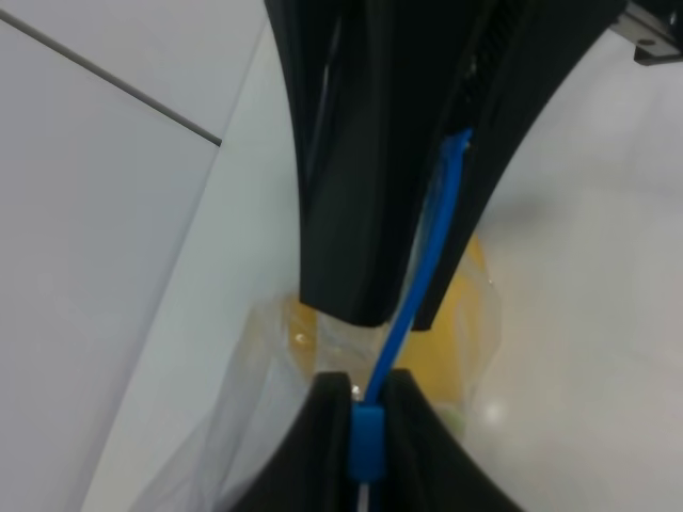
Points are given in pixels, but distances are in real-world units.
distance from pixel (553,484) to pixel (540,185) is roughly 13.5 centimeters
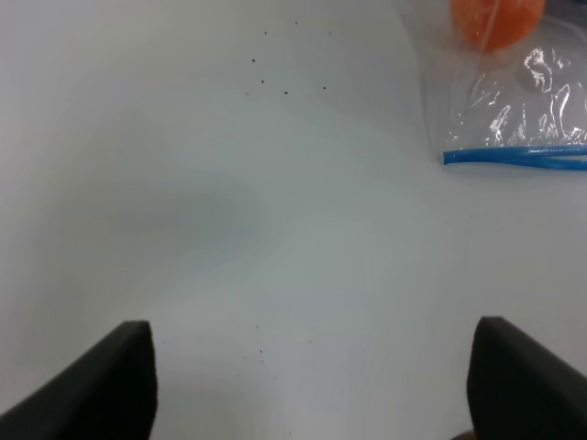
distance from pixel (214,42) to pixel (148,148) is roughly 13.1 centimeters
